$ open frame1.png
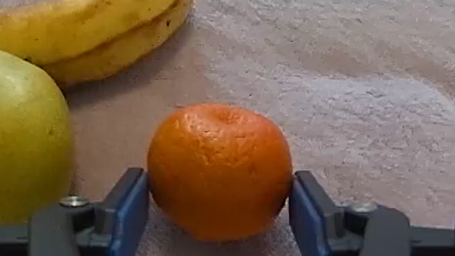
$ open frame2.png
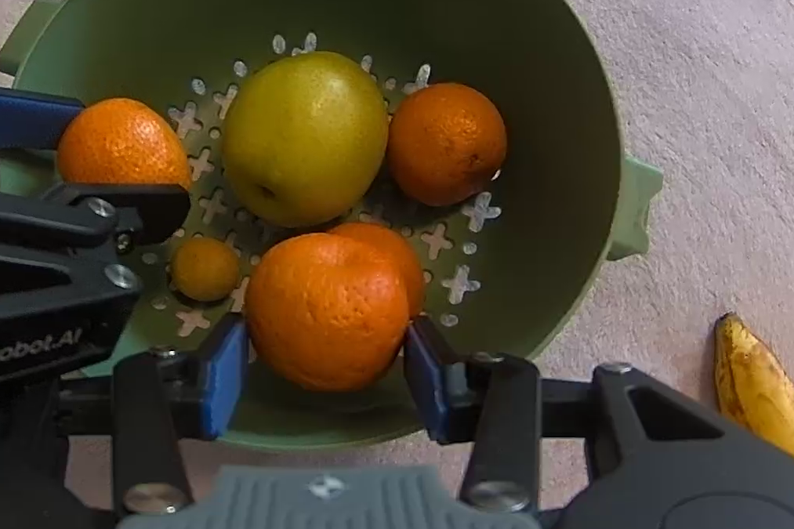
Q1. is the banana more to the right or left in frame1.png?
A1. left

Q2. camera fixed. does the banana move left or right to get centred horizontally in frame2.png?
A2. left

